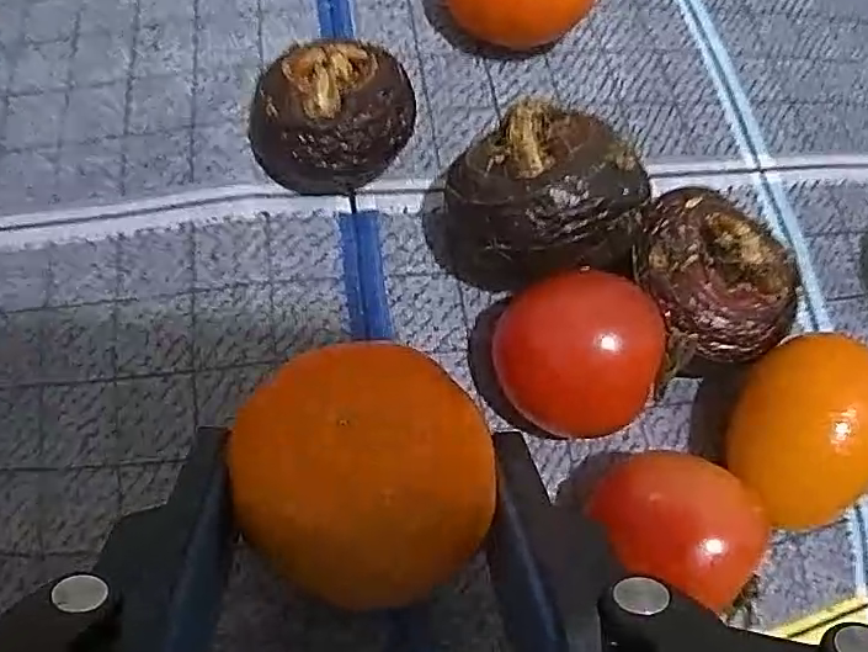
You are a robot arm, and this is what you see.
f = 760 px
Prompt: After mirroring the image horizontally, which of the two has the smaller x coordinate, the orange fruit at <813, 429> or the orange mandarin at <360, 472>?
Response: the orange fruit

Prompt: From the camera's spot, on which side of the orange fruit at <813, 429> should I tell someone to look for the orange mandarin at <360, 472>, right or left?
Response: left

